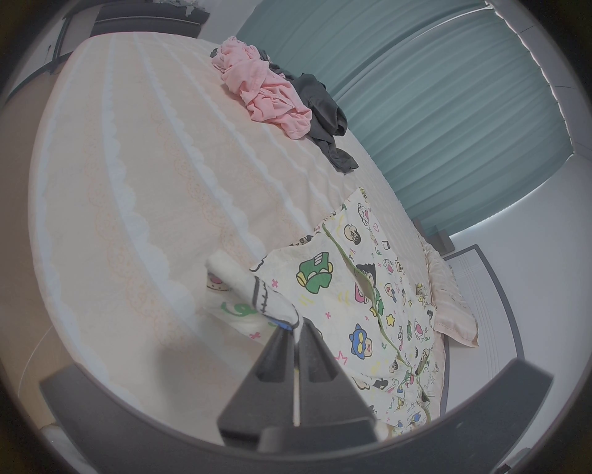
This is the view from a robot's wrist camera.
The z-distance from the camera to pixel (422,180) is 1.171 meters.
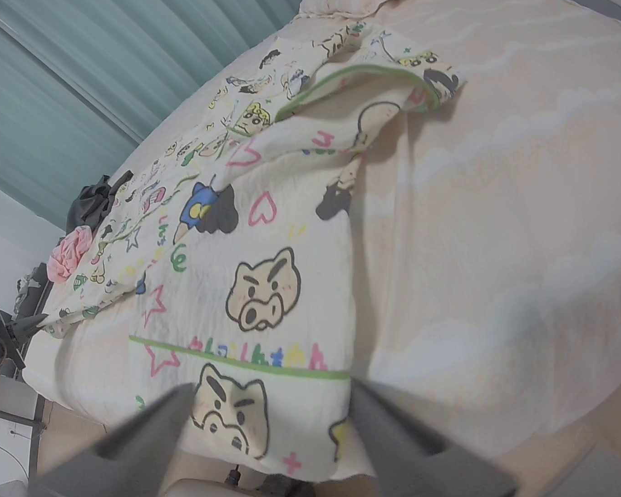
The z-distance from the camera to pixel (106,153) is 1.342 meters.
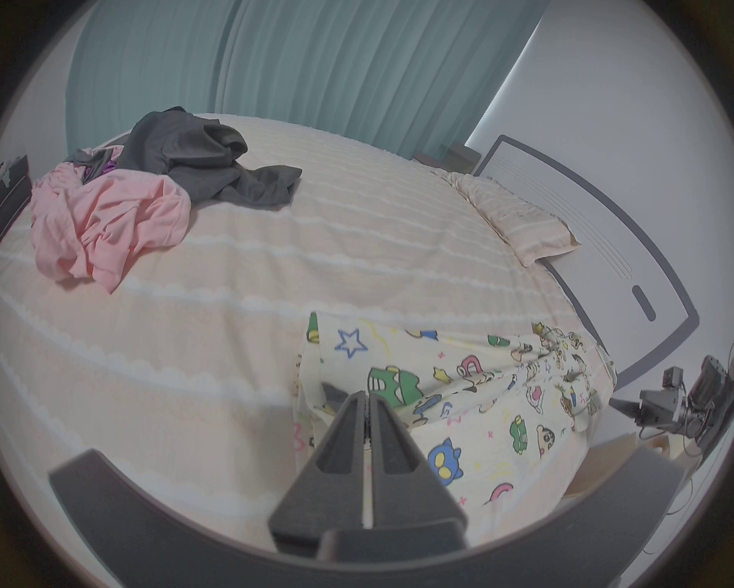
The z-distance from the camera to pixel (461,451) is 0.133 meters.
